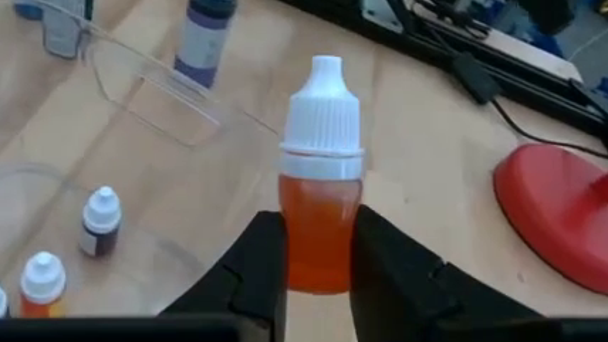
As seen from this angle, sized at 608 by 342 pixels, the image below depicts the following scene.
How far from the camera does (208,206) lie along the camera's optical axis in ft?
0.941

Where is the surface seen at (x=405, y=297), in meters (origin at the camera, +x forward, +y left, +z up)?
(0.066, -0.014, -0.018)

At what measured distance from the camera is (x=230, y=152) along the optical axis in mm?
323

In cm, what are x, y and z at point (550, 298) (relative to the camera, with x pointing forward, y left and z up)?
(34.9, -17.8, -9.2)

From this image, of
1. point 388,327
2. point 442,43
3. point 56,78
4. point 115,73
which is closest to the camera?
point 388,327

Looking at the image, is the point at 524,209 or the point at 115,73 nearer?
the point at 115,73

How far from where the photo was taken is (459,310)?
0.201 ft

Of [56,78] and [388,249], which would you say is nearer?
[388,249]

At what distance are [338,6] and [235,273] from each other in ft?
1.524

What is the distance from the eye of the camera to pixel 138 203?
10.54 inches

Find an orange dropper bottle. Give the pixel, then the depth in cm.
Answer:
(318, 193), 9.4 cm

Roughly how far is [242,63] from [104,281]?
22.8 cm

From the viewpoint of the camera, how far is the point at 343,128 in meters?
0.095

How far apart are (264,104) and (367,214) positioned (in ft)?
0.931

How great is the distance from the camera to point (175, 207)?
0.907 feet

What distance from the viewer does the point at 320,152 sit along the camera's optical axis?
0.308 feet

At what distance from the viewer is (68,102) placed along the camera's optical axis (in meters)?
0.296

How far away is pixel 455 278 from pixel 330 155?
0.114ft
